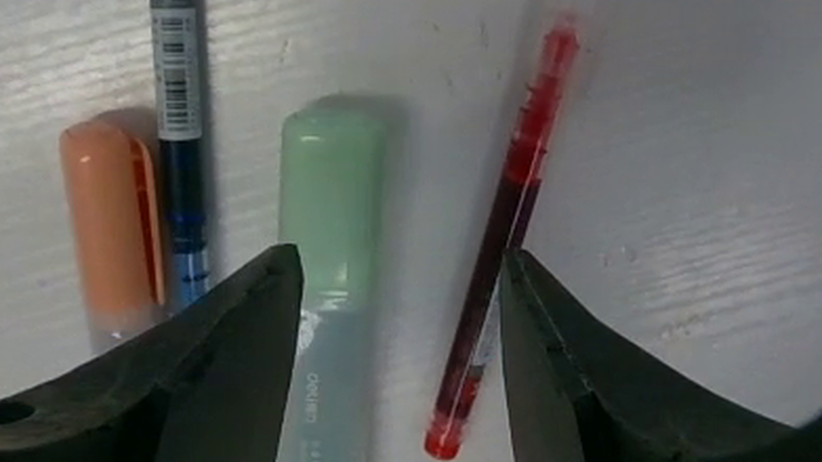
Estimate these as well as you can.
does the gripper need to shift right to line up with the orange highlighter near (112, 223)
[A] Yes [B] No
[B] No
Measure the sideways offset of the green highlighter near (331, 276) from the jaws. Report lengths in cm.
1.8 centimetres to the left
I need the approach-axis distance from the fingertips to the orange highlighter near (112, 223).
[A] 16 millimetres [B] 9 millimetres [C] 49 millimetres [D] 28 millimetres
[D] 28 millimetres
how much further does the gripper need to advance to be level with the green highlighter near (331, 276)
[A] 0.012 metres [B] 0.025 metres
[B] 0.025 metres
